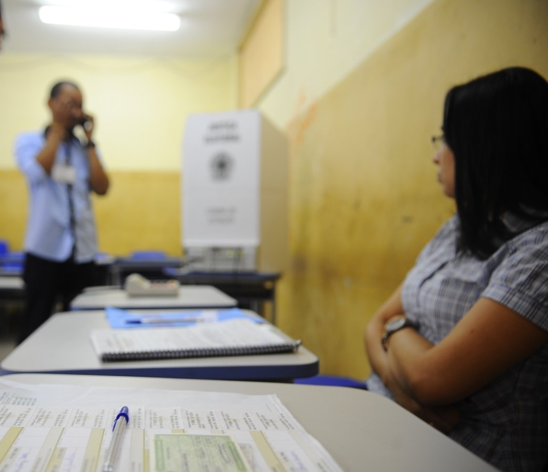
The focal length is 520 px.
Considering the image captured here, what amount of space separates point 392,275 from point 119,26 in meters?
4.27

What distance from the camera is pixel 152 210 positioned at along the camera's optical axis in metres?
5.90

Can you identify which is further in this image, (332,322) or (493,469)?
(332,322)

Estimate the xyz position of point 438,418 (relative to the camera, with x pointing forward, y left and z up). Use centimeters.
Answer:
(104, -33, -37)

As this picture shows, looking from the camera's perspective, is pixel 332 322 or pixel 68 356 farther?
pixel 332 322

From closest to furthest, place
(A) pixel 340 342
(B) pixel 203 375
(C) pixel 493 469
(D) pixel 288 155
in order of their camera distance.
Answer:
(C) pixel 493 469 < (B) pixel 203 375 < (A) pixel 340 342 < (D) pixel 288 155

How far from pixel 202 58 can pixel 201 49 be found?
0.22 metres

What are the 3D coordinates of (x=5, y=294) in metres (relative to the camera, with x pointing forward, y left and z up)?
(4.31, 2.27, -0.49)

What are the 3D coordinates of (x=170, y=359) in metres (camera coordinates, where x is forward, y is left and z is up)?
(0.92, 0.19, -0.22)

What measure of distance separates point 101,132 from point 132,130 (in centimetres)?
34

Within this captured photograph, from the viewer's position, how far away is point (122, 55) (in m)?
5.91

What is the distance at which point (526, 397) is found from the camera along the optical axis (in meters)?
0.99

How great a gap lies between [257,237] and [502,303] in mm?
2077

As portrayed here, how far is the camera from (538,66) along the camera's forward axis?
1.28 m

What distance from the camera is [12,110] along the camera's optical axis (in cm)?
571

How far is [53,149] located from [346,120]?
1434mm

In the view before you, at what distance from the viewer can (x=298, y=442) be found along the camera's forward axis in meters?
0.53

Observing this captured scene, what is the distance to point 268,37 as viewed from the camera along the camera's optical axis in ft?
14.5

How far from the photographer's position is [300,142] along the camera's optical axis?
350 centimetres

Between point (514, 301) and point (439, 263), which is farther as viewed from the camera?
point (439, 263)

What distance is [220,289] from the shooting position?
2.92 m

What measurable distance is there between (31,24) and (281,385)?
5472 millimetres

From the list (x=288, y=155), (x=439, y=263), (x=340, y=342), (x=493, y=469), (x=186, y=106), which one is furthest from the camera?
(x=186, y=106)
